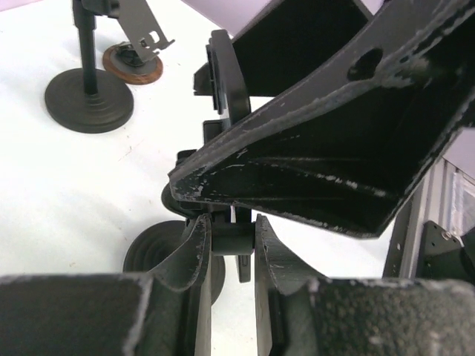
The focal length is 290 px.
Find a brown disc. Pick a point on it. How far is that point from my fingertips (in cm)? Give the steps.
Where the fingertips would meet: pixel (236, 214), depth ≈ 14.9 cm
Brown disc: pixel (149, 73), depth ≈ 46.3 cm
Forward = object depth - fingertip depth = 46.3 - 14.9 = 31.4 cm
Right of the fingertips ≈ -14.3 cm
Down from the fingertips ≈ -18.9 cm
Straight-line distance = sqrt(forward^2 + right^2 + down^2) = sqrt(31.4^2 + (-14.3)^2 + (-18.9)^2) = 39.3 cm
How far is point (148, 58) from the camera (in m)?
0.422
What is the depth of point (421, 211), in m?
0.521
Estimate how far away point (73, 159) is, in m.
0.356
